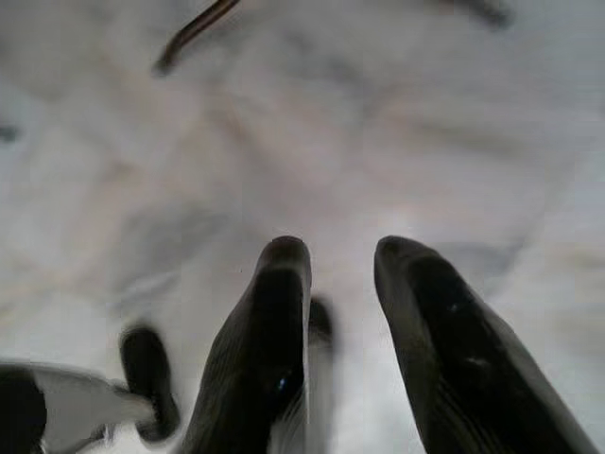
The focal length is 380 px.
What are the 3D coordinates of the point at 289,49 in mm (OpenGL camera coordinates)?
(-23, 340, -752)

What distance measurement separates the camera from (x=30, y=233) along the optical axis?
758 mm

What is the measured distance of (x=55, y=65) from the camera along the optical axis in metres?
0.805

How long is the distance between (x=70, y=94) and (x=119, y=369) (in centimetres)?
56.7

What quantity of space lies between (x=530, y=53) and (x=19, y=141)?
104.5 cm

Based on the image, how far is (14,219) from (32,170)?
10.6 cm

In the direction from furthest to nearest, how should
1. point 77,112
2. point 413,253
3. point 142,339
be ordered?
point 77,112 > point 142,339 > point 413,253

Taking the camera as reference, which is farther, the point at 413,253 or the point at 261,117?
the point at 261,117

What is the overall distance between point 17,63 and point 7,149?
191 millimetres

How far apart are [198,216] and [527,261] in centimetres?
57.5

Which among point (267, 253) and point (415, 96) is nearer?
point (267, 253)

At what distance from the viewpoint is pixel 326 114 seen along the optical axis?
28.67 inches

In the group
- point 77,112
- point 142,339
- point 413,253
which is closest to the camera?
point 413,253

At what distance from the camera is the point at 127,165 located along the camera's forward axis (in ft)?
2.480

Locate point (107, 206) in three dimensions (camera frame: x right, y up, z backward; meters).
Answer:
(-0.382, 0.028, -0.747)

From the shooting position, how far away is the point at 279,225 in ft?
2.251

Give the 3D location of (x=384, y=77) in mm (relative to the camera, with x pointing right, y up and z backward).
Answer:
(162, 280, -737)

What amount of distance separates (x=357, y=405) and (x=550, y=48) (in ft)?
2.436

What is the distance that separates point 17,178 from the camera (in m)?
0.781

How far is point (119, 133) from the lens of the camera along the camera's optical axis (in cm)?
76.8

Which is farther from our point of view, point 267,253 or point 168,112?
point 168,112

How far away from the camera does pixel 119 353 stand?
2.180 ft

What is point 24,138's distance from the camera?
79.2 centimetres
